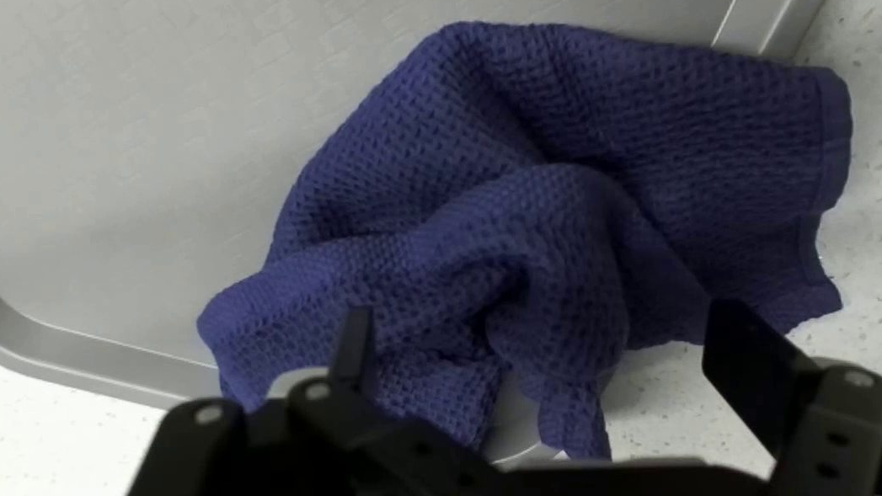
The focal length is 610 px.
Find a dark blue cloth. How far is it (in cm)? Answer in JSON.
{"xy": [488, 216], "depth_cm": 19.8}
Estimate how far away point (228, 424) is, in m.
0.10
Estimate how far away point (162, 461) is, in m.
0.09
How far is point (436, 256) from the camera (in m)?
0.21
